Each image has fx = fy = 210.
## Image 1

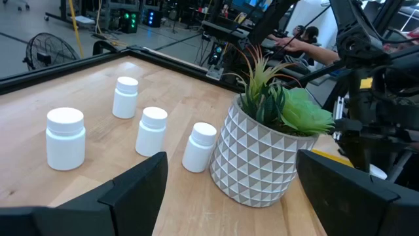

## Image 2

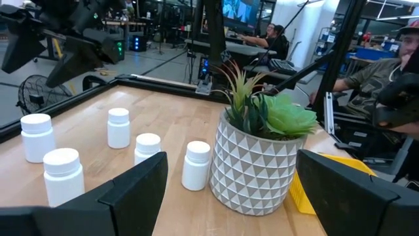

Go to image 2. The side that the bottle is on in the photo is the left.
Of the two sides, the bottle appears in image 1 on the left.
